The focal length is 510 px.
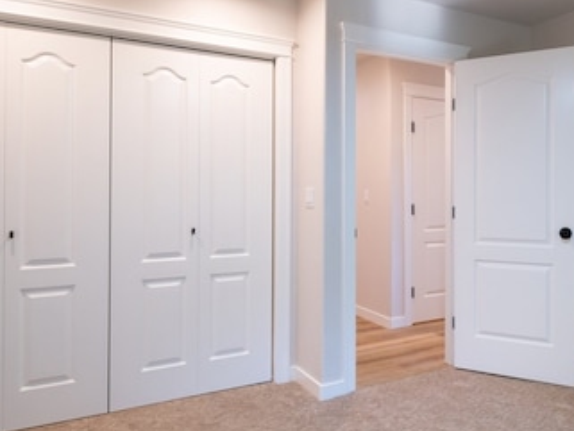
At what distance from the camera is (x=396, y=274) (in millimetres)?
4698

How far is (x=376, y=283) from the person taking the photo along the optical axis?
488 cm

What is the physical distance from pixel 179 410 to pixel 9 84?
1897mm

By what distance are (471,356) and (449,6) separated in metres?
2.37

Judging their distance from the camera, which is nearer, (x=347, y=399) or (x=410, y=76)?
(x=347, y=399)

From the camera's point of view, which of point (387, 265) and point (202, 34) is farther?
point (387, 265)

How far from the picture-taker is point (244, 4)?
319cm

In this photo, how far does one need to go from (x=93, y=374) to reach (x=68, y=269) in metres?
0.59

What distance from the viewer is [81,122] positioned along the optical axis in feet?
9.61

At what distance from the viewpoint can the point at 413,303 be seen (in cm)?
473

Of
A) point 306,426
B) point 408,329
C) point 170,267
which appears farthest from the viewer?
point 408,329

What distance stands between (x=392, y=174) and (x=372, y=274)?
3.30ft

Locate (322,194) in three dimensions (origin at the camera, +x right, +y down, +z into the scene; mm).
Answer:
(231, -123, 2999)

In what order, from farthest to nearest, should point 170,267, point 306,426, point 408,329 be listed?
1. point 408,329
2. point 170,267
3. point 306,426

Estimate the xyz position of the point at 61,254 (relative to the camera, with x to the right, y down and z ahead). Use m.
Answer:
(-1.14, 0.21, 2.91)

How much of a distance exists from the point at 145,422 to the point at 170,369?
350 millimetres

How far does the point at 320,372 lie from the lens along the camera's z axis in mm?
3003

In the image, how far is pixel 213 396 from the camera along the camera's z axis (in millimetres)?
3142

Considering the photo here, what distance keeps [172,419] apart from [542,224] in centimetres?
243

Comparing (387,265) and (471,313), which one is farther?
(387,265)

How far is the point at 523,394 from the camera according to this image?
9.36 feet

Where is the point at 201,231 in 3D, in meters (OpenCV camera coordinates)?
(-0.48, 0.10, 3.16)

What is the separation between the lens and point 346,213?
3048 mm
